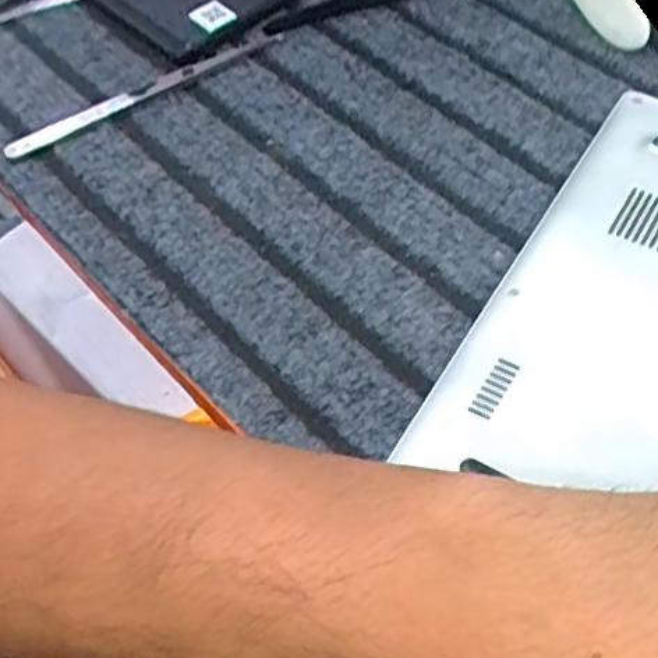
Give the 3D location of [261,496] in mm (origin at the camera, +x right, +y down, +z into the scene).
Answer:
(-15, 38, 176)

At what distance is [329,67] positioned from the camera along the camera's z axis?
0.365 metres

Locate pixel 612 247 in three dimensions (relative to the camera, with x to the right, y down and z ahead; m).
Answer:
(0.100, -0.029, 0.272)

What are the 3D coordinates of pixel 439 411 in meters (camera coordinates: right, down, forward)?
(0.035, 0.026, 0.242)

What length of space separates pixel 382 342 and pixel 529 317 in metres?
0.052

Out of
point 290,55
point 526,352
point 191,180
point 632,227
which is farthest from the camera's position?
point 290,55

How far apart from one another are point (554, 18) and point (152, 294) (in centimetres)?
23.5

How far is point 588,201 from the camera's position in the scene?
0.284 meters

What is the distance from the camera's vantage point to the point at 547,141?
12.98 inches

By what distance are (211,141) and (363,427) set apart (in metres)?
0.155

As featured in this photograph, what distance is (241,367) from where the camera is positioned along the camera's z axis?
0.902 ft

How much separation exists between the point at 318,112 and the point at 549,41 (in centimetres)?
11.6

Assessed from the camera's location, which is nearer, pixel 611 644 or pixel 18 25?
pixel 611 644

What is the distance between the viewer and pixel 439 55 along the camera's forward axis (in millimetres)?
366

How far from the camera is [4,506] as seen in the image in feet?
0.601

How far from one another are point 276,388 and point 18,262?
8.50 inches

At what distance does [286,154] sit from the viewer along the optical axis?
0.338 metres

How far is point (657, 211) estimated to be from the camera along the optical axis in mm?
279

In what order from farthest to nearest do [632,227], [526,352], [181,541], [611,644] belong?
1. [632,227]
2. [526,352]
3. [181,541]
4. [611,644]

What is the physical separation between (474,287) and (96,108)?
0.621 ft

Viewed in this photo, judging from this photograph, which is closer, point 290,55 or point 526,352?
point 526,352

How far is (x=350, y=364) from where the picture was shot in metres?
0.272

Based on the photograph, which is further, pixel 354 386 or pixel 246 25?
pixel 246 25
